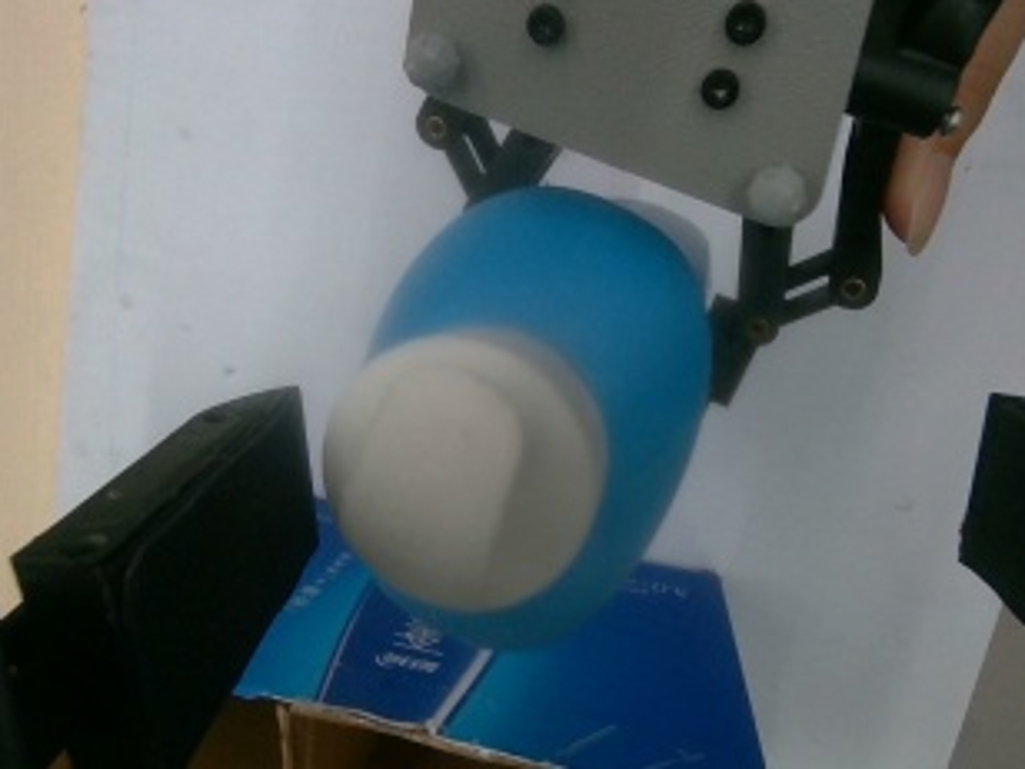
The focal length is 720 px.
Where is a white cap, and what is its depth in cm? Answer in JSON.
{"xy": [467, 434], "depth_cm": 7.7}
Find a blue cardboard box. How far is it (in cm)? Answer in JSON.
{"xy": [623, 697], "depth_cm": 25.9}
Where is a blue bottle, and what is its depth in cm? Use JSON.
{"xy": [520, 411], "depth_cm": 7.6}
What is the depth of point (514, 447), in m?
0.076
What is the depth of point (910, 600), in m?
0.373
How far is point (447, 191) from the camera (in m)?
0.354
